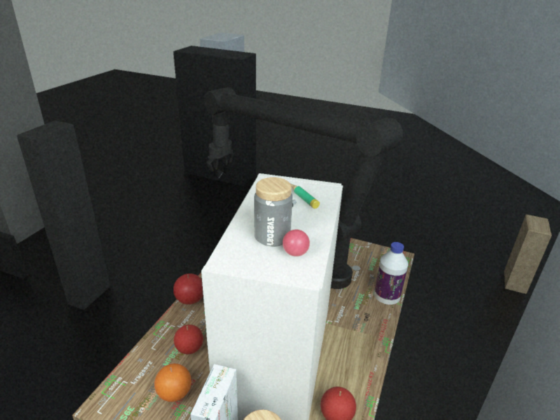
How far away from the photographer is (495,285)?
7.984ft

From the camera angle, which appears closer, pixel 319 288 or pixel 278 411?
pixel 319 288

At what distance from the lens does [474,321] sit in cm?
218.7

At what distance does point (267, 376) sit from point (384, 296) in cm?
46.3

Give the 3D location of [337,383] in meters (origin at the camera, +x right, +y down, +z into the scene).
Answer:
(0.118, 0.361, 0.894)

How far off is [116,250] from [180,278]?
1.711 metres

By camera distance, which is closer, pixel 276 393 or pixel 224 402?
pixel 224 402

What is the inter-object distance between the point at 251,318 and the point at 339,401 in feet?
0.876

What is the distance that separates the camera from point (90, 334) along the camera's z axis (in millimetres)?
2039

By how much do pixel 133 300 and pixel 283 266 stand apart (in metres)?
1.803

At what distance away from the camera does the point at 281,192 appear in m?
0.650

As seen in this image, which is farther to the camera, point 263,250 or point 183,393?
point 183,393

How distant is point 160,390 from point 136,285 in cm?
162.6

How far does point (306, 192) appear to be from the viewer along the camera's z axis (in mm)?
827

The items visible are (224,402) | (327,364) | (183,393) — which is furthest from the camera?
(327,364)

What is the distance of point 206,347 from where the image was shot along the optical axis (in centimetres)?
96.5

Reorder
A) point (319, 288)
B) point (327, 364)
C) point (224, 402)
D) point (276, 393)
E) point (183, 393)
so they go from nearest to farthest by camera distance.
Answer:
point (319, 288) < point (224, 402) < point (276, 393) < point (183, 393) < point (327, 364)

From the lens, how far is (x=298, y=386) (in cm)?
72.9

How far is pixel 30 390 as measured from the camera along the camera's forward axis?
1777mm

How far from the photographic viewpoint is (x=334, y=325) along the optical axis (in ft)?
3.386

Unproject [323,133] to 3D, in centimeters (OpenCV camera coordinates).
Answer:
(10.1, -17.6, 99.1)

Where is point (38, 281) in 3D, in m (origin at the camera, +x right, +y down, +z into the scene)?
(-1.316, 0.388, 2.350)

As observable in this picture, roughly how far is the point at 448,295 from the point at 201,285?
1.721 metres
